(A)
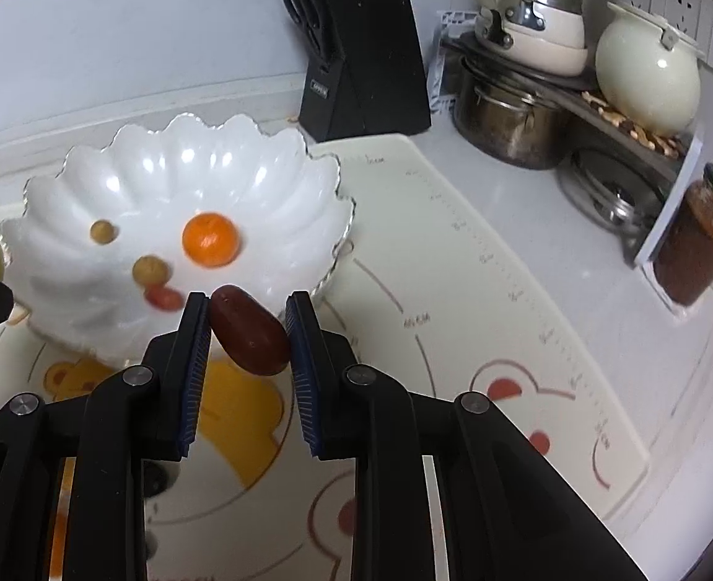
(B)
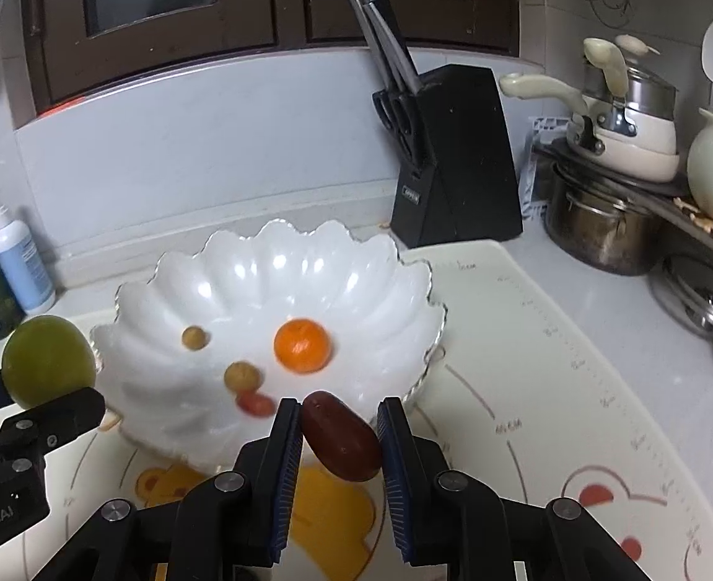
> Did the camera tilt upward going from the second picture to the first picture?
no
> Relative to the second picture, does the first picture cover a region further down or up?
down
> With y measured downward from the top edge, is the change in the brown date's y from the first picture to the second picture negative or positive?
positive
